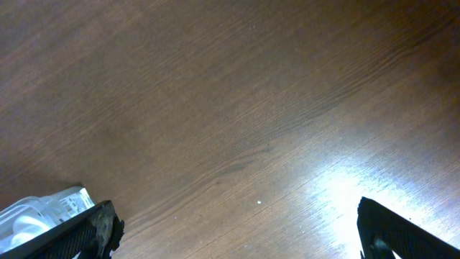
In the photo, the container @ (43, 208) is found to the left of the gripper.
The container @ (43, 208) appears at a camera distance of 255 mm.
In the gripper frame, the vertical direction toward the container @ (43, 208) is down.
